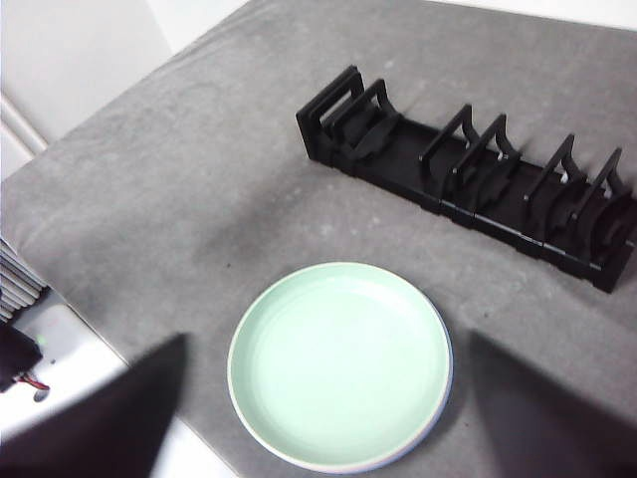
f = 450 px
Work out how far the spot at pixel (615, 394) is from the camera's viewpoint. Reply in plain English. Along the camera's viewing axis, the spot at pixel (615, 394) is 15 inches out.
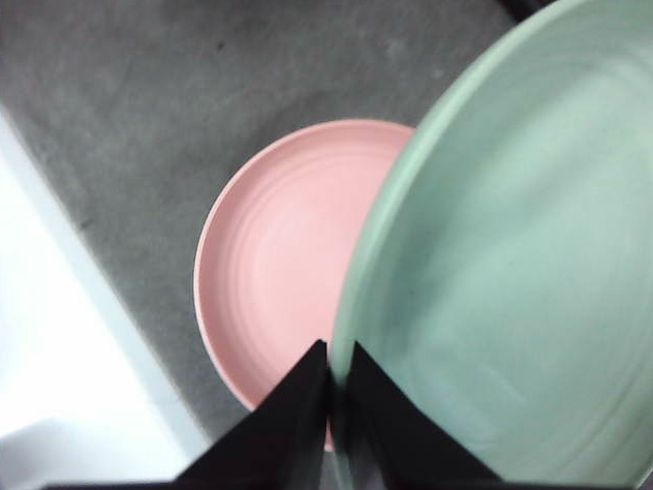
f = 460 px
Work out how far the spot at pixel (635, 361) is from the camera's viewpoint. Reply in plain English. Along the camera's viewing axis, the spot at pixel (635, 361) is 7 inches out.
